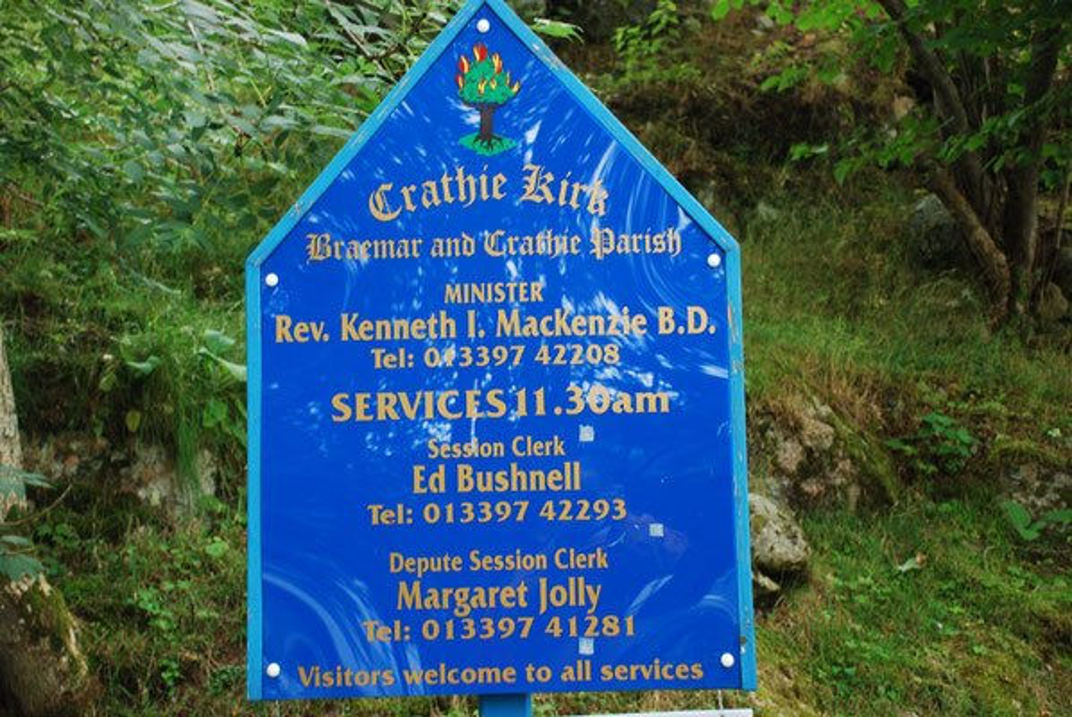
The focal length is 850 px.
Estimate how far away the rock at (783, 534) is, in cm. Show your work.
Endpoints: (771, 499), (771, 576)
Physical size ≈ 34.2 cm
Apparent size = 576 - 499 = 77 px
Depth = focal length · physical size / apparent size = 850 · 34.2 / 77 = 377.5 cm
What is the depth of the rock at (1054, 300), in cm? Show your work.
Endpoints: (1052, 282), (1052, 322)
Physical size ≈ 26.6 cm
Apparent size = 322 - 282 = 40 px
Depth = focal length · physical size / apparent size = 850 · 26.6 / 40 = 565.2 cm
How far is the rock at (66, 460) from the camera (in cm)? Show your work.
Endpoints: (23, 460), (111, 452)
Physical size ≈ 38.3 cm
Apparent size = √((111 - 23)² + (460 - 452)²) = 88 px
Depth = focal length · physical size / apparent size = 850 · 38.3 / 88 = 369.9 cm
